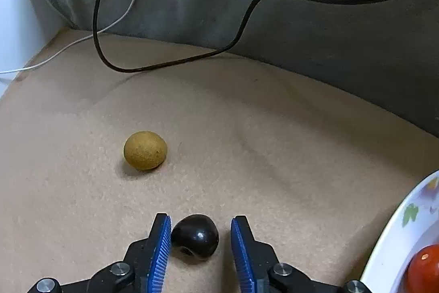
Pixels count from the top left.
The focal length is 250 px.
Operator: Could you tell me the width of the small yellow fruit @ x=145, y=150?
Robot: 0.026 m or so.
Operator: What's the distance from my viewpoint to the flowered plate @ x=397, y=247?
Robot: Maybe 0.081 m.
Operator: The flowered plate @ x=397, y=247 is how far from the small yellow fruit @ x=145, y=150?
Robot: Around 0.147 m, point to point.
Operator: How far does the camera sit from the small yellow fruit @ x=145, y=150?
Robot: Roughly 0.147 m.
